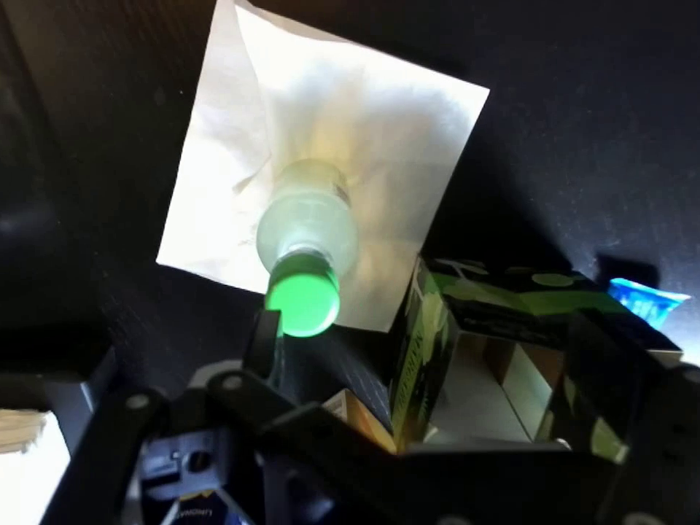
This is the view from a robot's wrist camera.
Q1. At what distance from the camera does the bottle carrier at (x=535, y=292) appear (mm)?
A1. 325mm

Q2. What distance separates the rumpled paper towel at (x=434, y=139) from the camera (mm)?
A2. 327mm

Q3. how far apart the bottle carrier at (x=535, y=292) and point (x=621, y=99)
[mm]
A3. 126mm

